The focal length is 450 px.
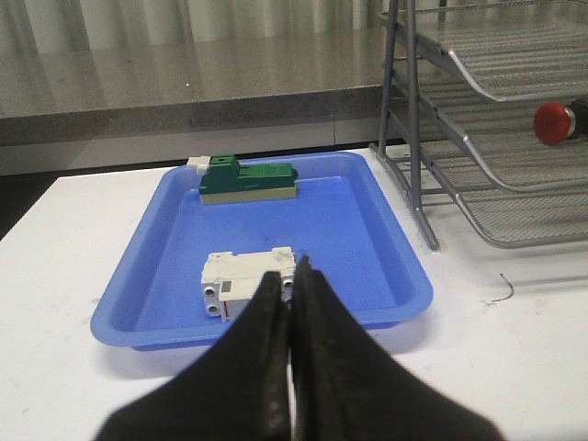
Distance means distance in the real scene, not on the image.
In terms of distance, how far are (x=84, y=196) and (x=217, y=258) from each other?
31.5 cm

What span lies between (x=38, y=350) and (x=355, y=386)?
37.0 cm

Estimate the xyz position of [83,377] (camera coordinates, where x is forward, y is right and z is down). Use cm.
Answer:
(33.1, -15.4, 12.9)

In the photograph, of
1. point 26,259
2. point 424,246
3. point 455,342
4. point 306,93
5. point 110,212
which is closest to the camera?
point 455,342

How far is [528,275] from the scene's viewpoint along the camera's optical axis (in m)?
0.40

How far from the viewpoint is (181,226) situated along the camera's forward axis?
0.52m

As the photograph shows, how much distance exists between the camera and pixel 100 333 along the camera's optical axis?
328mm

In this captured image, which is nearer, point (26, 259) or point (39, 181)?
point (26, 259)

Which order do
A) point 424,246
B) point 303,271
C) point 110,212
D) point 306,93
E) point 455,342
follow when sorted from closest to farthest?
1. point 303,271
2. point 455,342
3. point 424,246
4. point 110,212
5. point 306,93

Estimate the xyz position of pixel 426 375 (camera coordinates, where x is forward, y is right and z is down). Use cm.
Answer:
(31.2, 9.1, 12.1)

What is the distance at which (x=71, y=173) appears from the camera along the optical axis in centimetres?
68.3

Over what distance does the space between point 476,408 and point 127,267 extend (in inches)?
11.60

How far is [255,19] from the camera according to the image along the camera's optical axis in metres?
1.19

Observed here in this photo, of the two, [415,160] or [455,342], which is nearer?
[455,342]

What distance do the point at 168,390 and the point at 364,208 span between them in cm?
44.7

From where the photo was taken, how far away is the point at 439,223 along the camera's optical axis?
19.06 inches

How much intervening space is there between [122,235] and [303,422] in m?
0.47

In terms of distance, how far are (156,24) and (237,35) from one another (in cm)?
20.6

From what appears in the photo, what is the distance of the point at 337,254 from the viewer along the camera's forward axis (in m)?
0.44

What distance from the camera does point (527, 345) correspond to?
0.33 metres

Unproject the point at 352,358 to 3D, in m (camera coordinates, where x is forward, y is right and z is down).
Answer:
(0.076, 0.010, 0.027)

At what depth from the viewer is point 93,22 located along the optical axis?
1.15 m

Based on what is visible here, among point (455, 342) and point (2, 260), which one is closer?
point (455, 342)
